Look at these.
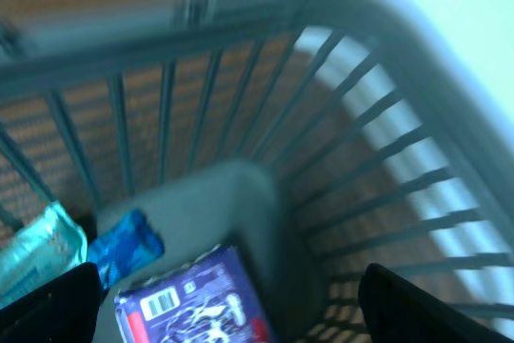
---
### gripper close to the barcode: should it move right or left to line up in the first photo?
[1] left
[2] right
1

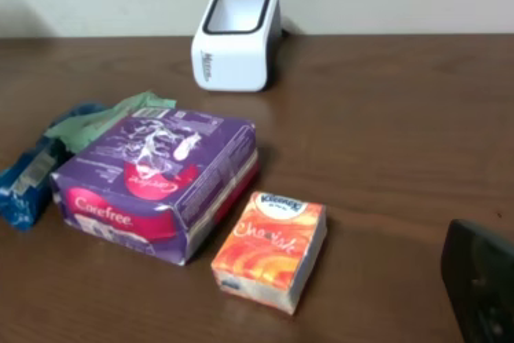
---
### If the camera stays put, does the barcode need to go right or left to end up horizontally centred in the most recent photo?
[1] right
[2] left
1

